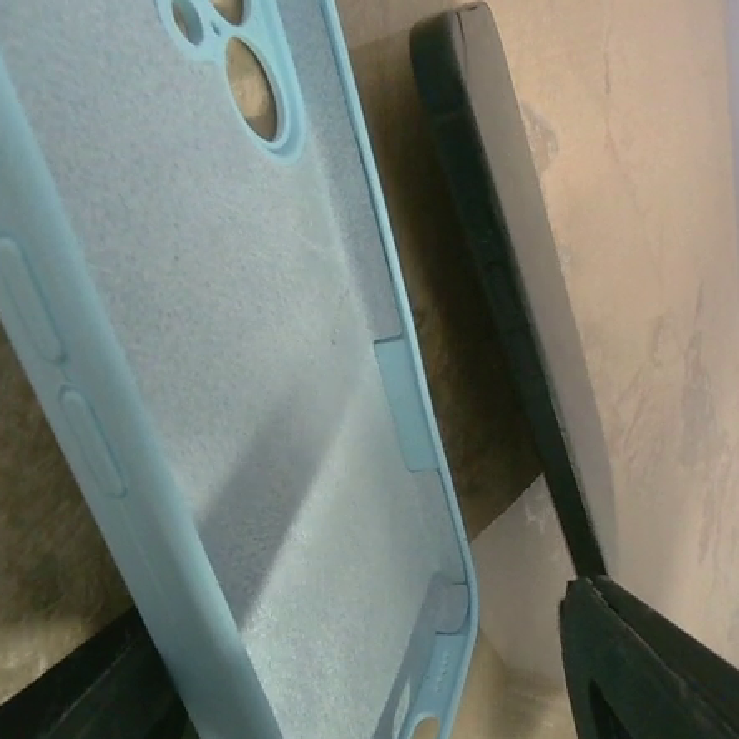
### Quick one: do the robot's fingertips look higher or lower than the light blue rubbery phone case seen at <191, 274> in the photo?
In the photo, the robot's fingertips appear lower than the light blue rubbery phone case seen at <191, 274>.

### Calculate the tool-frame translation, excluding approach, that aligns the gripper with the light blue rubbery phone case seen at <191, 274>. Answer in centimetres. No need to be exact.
It's 3 centimetres to the left and 5 centimetres up in the gripper's frame.

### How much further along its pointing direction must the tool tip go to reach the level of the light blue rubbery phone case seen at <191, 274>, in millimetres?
Close to 16 millimetres.

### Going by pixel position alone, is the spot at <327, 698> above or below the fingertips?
The spot at <327, 698> appears below the fingertips in the camera image.

